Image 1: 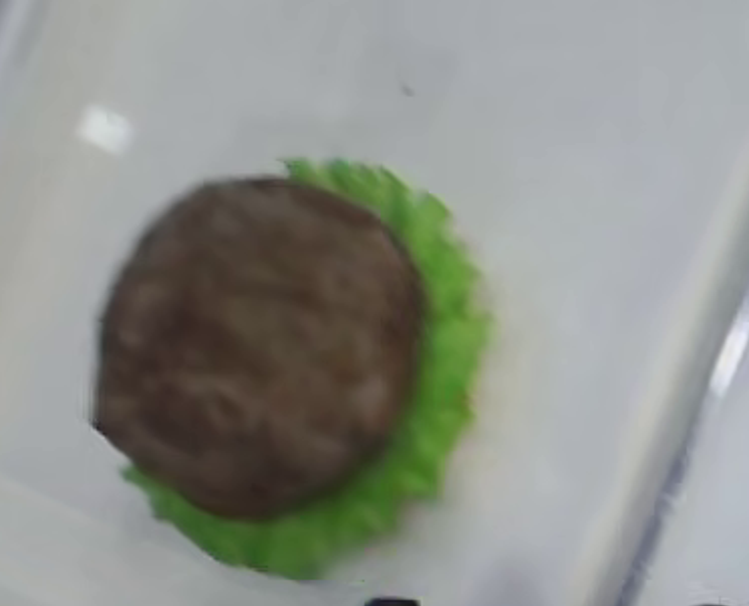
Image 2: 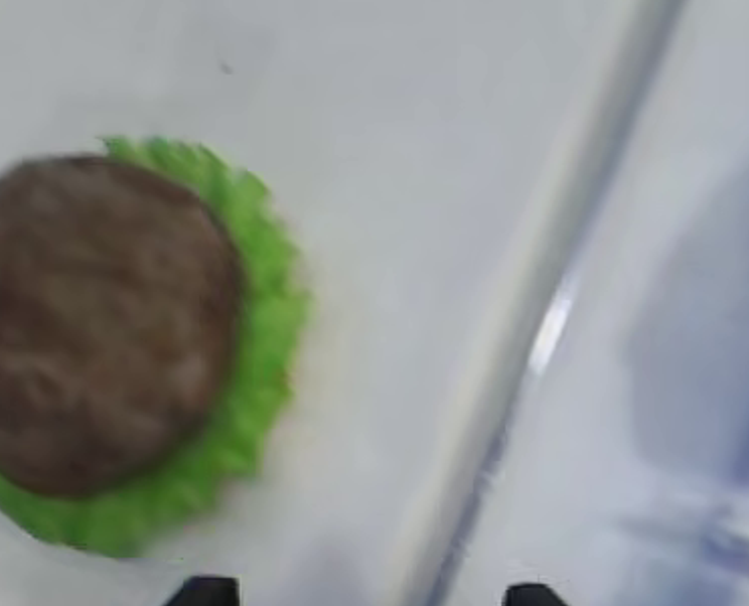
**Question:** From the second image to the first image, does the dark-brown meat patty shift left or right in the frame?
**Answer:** Right

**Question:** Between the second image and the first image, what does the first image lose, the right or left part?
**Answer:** Right

